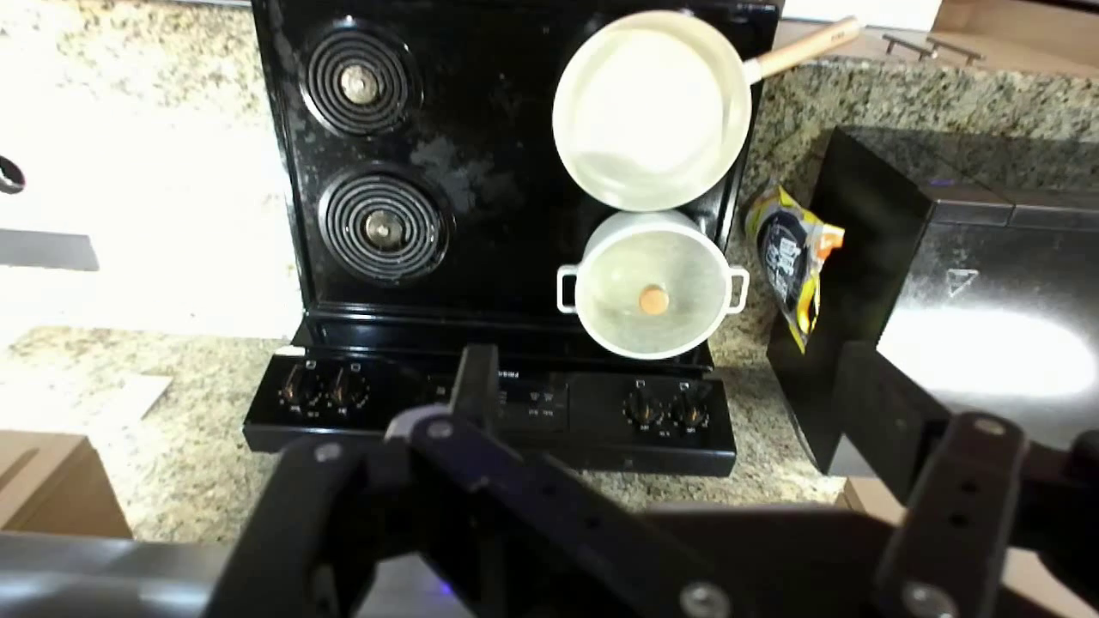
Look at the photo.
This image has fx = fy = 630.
Operator: Before I pick it up, is the lidded white two-handled pot wider than 42 centimeters?
Robot: No.
Operator: Which is the more distant of the black coil-burner stove and the round cream pan?
Robot: The black coil-burner stove.
Operator: Based on this photo, what's the distance between the round cream pan near (652,112) and the black coil-burner stove near (498,258)?
Robot: 36.1 centimeters.
Operator: Work out how far the lidded white two-handled pot is from the camera's viewpoint.
Robot: 101.6 centimeters.
